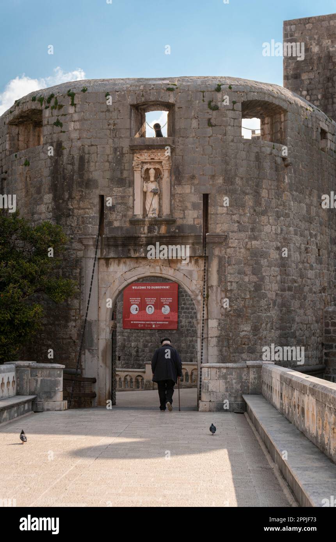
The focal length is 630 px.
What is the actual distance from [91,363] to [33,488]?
8.74 m

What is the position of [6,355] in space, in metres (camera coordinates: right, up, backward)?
(-3.17, -1.66, -12.41)

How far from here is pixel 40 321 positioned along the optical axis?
46.9 feet

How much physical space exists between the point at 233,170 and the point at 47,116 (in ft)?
14.5

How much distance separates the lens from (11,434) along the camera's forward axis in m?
7.70

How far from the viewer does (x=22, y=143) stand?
15531 millimetres

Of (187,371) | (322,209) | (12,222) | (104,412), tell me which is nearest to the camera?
(104,412)

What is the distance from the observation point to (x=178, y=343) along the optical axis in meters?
22.5

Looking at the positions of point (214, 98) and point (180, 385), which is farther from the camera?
point (180, 385)

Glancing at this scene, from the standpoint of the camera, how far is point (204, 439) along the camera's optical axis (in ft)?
25.1

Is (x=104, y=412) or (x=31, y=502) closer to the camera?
(x=31, y=502)

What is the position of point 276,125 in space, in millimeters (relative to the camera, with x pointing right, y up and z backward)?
(2536, 3407, -14734)

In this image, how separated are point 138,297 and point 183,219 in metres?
9.28

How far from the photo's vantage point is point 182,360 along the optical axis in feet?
74.3

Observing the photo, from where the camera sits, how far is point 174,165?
13.7 metres

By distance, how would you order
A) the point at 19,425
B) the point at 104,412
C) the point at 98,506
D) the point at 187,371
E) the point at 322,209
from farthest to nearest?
the point at 187,371, the point at 322,209, the point at 104,412, the point at 19,425, the point at 98,506

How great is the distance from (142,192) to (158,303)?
927 centimetres

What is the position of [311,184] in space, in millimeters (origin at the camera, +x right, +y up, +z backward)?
(3426, 2067, -15078)

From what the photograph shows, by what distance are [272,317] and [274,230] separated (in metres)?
1.94

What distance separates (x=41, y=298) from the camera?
14383 millimetres

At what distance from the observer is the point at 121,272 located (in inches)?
547

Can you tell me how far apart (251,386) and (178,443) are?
3.80 meters

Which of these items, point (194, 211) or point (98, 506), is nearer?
point (98, 506)
